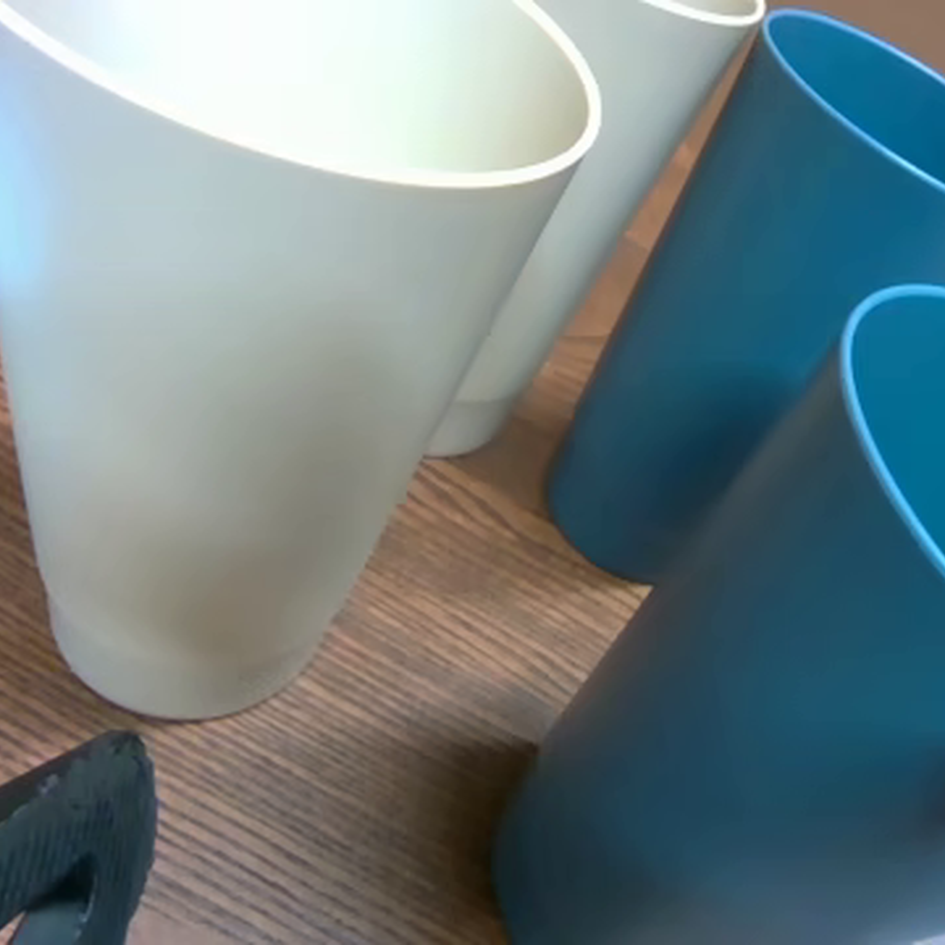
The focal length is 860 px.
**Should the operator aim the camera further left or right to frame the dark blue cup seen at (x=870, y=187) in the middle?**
right

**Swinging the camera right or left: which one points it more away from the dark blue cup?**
left

